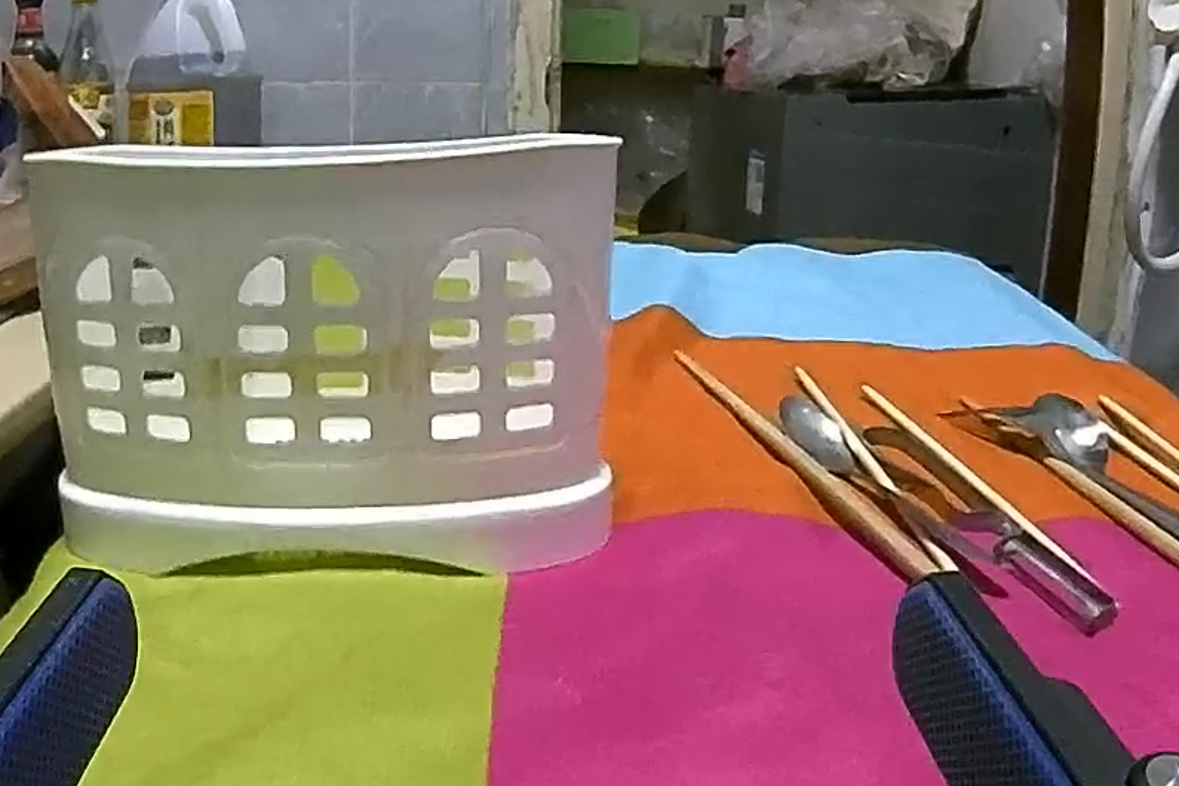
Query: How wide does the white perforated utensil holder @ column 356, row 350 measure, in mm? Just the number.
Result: 116
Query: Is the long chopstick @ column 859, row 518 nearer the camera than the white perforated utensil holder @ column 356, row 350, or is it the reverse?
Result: white perforated utensil holder
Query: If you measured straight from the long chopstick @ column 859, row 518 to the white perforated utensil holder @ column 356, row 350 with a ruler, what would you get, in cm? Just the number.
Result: 17.9
